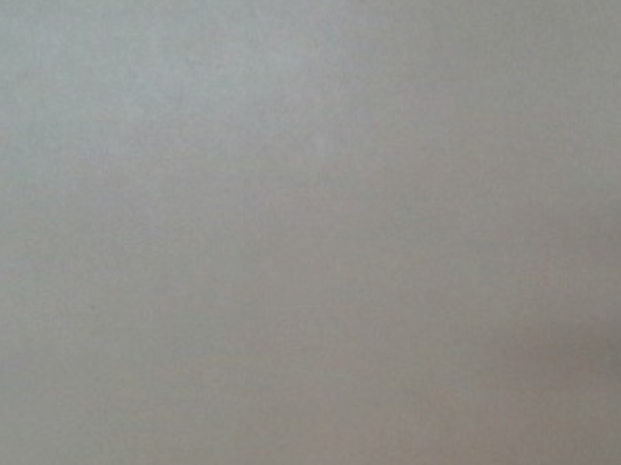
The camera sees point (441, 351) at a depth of 0.632 m.
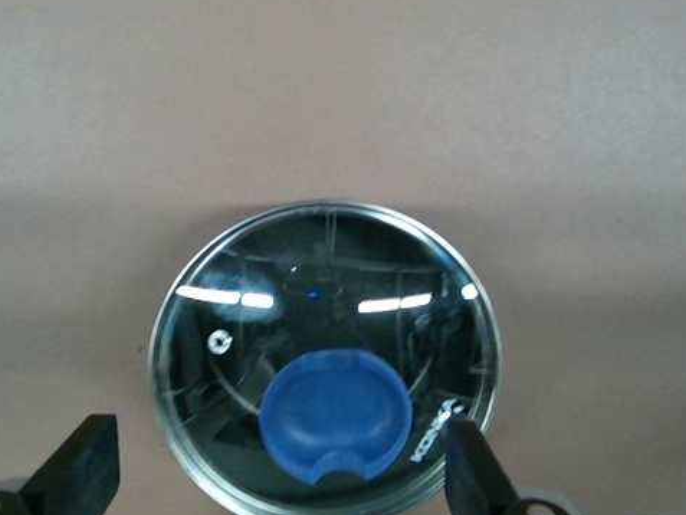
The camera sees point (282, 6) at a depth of 0.323 m.
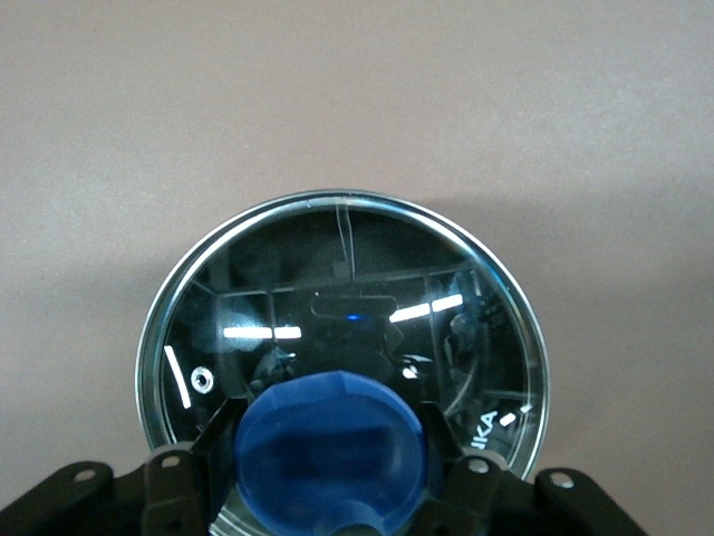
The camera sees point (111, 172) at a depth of 0.258 m.
